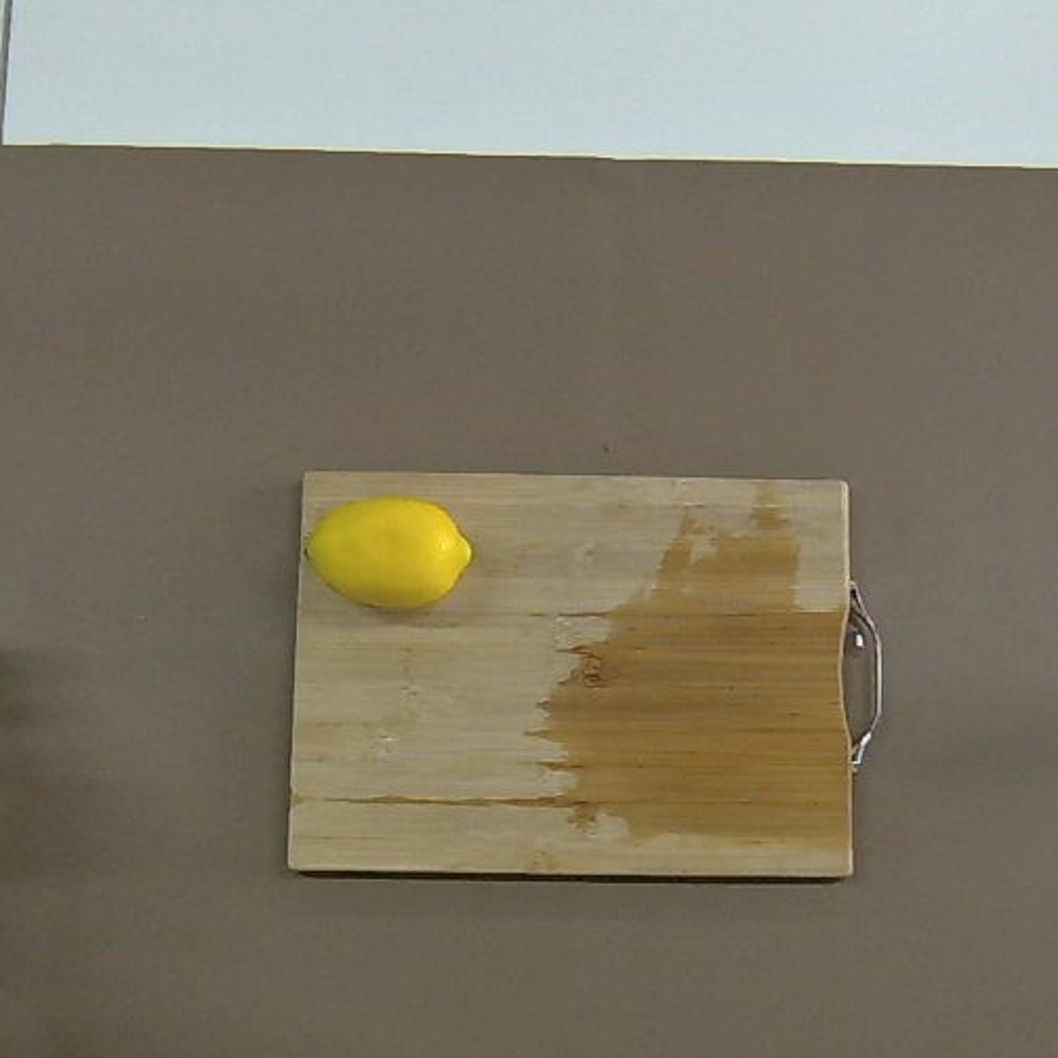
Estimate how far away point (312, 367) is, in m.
0.910
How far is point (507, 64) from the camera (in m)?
0.941
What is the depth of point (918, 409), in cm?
91.1
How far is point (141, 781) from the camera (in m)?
0.872
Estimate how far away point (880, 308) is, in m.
0.924
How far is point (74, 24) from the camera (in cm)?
94.0
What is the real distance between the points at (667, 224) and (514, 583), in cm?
26.1
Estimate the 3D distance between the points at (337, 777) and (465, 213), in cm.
37.3
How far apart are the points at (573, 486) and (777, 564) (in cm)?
13.4
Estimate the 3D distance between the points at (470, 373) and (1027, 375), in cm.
35.6
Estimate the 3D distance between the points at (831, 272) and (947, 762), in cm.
32.3
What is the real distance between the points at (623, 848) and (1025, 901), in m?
0.245
